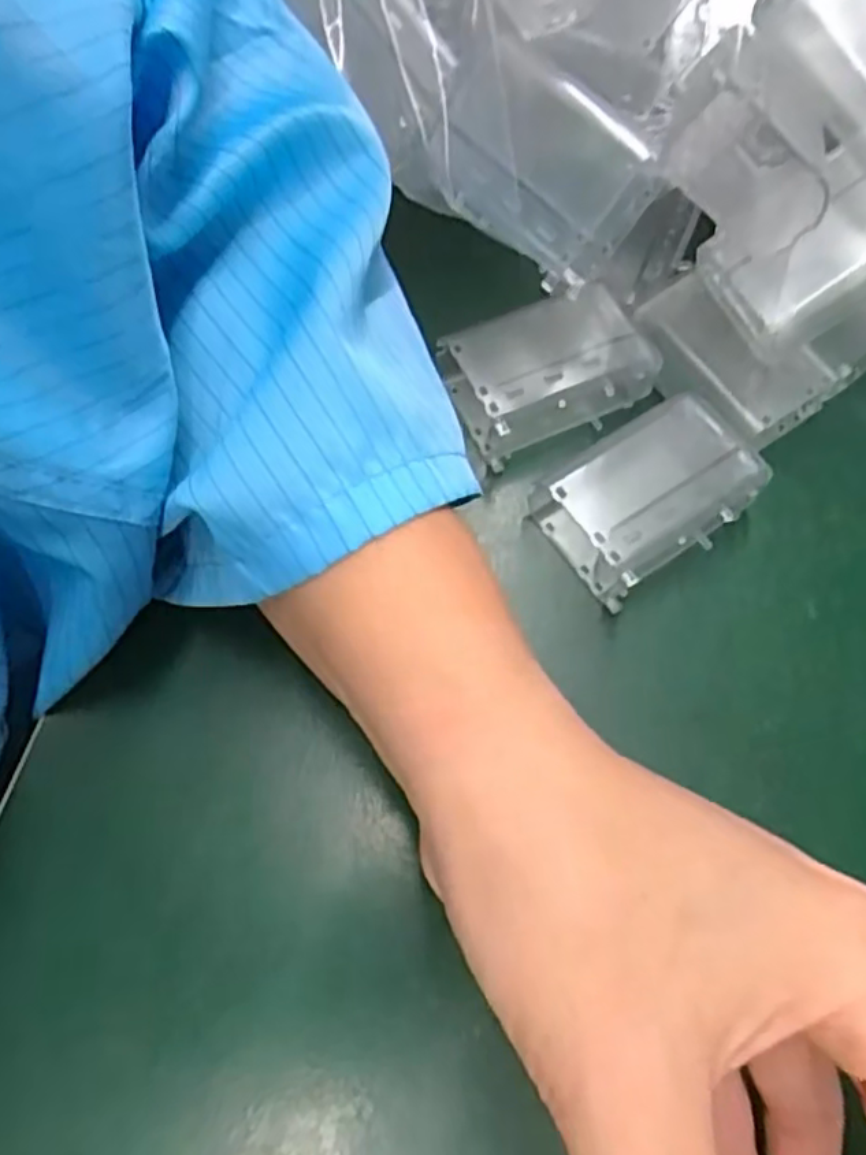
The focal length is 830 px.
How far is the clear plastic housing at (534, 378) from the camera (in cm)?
25.4
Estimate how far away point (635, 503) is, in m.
0.227
